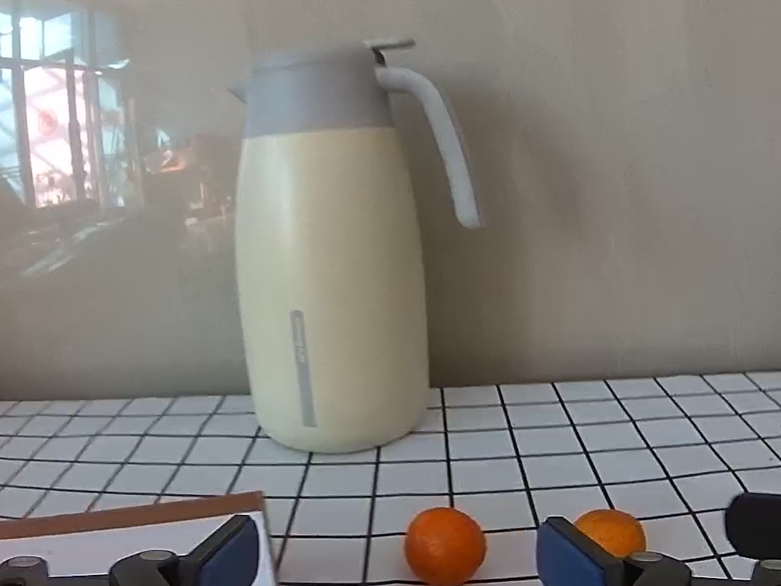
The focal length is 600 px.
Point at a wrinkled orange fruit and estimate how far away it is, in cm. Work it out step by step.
Pixel: (445, 547)
Opposite edges: (409, 524), (476, 569)
Apparent size = sqrt((476 - 409)^2 + (569 - 524)^2) = 81 px
Real size: about 3.9 cm
Depth = focal length * real size / apparent size = 600 * 3.9 / 81 = 28.9 cm
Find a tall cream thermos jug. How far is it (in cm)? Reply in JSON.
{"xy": [329, 269], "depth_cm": 37.0}
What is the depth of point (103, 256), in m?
0.519
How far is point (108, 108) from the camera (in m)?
0.466
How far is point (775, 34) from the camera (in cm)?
40.7
